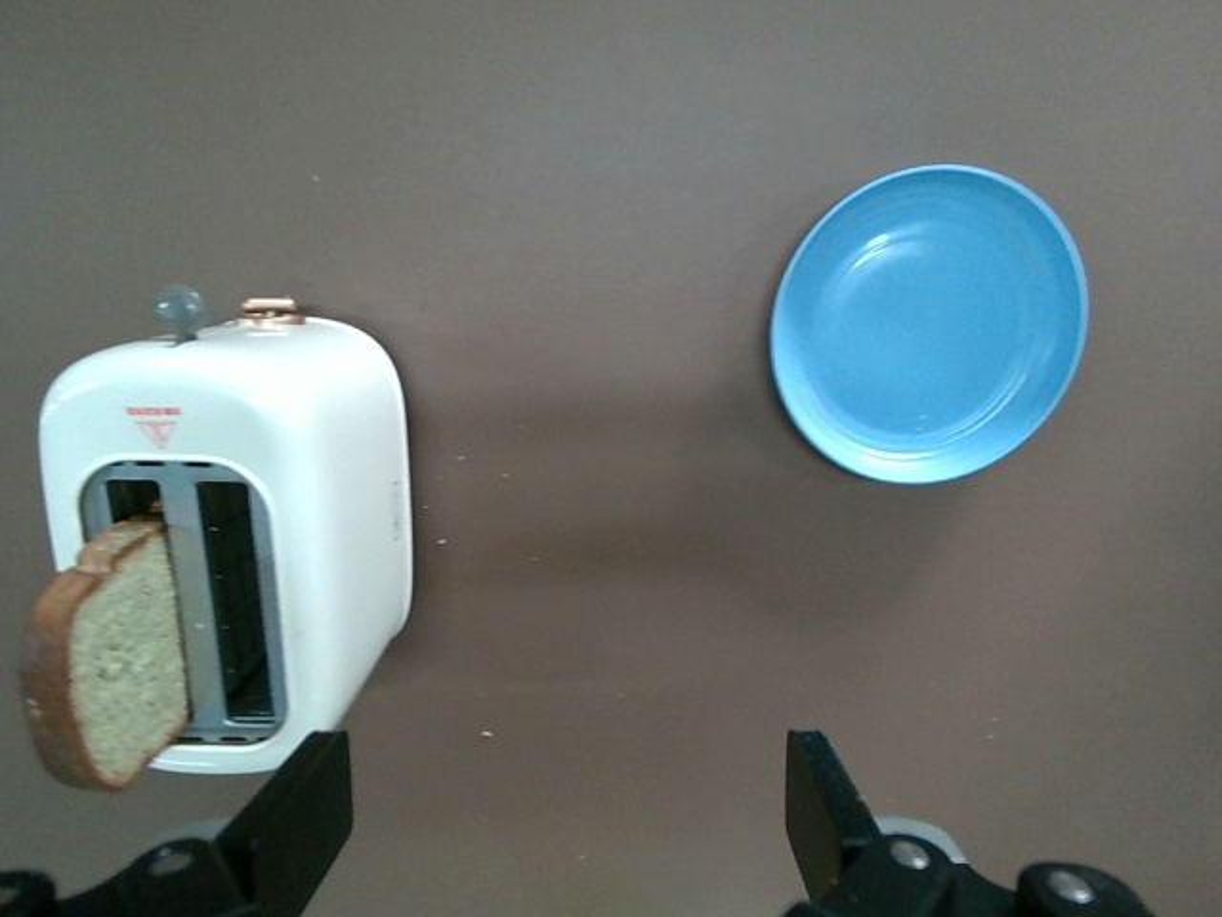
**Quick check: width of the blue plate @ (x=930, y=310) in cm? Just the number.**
19.9

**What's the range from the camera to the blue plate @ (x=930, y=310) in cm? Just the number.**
47.9

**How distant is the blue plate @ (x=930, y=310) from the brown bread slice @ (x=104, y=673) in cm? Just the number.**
49.1

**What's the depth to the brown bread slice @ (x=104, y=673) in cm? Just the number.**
30.9

